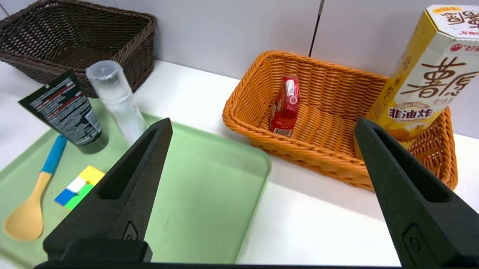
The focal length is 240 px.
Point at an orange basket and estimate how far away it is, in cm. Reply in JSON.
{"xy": [339, 89], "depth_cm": 41.6}
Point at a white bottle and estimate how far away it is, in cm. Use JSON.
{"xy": [105, 75], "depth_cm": 28.4}
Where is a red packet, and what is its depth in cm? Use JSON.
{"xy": [288, 98], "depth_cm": 33.7}
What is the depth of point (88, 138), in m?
0.374
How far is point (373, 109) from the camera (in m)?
0.327
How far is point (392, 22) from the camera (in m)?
0.335
